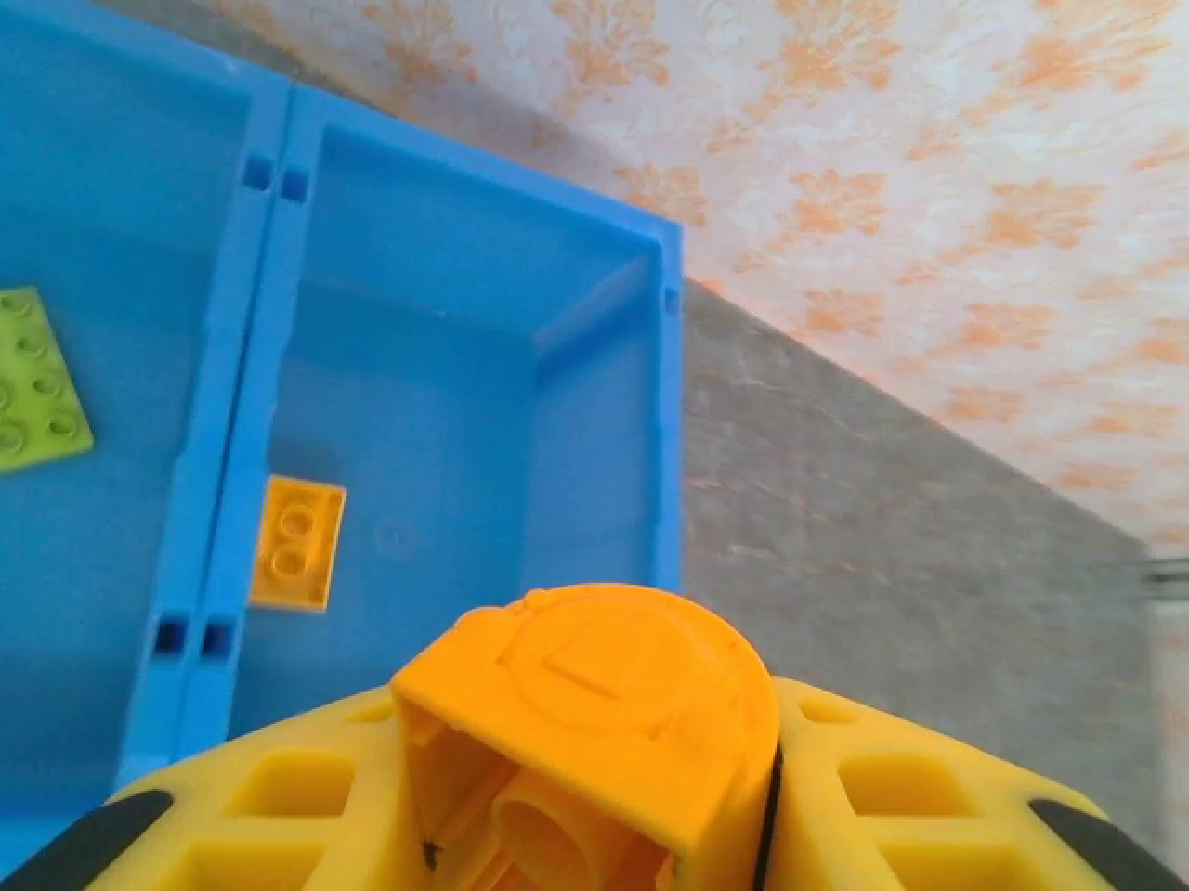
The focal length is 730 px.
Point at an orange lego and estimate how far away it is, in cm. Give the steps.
Position in the image: (298, 542)
Opposite edges: (286, 607), (308, 481)
Apparent span = sqrt((308 - 286)^2 + (607 - 481)^2) = 128 px
Actual span ≈ 4.9 cm
Depth = focal length * actual span / apparent span = 730 * 4.9 / 128 = 27.9 cm
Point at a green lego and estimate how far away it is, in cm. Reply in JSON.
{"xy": [34, 377], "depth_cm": 25.8}
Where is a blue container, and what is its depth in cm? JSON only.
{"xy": [465, 242], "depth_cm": 29.5}
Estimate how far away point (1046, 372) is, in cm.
47.1
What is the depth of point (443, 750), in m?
0.071
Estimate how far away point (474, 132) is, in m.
0.389
